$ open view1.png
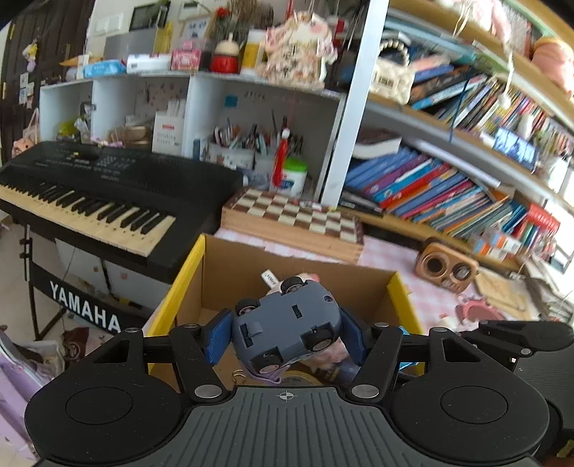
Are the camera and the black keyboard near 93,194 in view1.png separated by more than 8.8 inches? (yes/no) Yes.
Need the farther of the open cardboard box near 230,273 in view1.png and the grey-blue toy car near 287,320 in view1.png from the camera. Probably the open cardboard box.
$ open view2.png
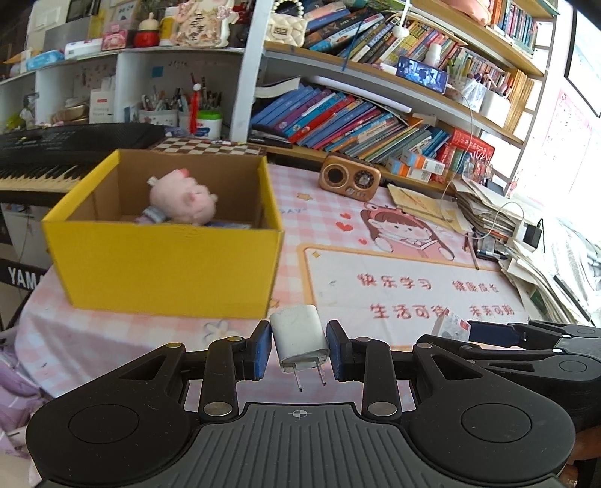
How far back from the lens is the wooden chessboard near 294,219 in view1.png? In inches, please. Roughly 21 inches.
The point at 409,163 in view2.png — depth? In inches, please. Roughly 30 inches from the viewpoint.
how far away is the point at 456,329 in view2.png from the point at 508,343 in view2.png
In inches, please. I'd say 2 inches.
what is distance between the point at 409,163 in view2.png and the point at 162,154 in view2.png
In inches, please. Close to 27 inches.
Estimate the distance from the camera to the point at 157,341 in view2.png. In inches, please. 10 inches from the camera.
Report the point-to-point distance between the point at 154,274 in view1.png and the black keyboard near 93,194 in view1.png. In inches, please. That's roughly 12 inches.
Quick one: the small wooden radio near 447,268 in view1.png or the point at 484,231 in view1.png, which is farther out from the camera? I think the point at 484,231 in view1.png.
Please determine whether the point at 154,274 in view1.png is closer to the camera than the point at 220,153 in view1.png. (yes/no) Yes.
